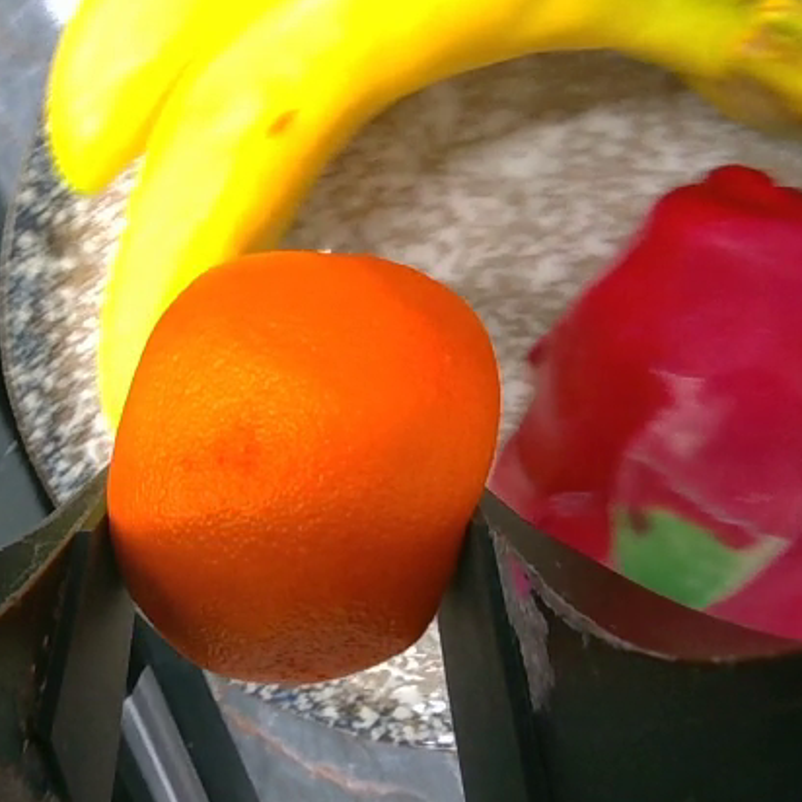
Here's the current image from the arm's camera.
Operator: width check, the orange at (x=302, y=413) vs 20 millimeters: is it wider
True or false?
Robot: True.
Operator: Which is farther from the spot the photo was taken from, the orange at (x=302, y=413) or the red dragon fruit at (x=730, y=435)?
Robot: red dragon fruit
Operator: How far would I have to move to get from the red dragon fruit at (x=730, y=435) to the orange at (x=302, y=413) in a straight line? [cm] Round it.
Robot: 8
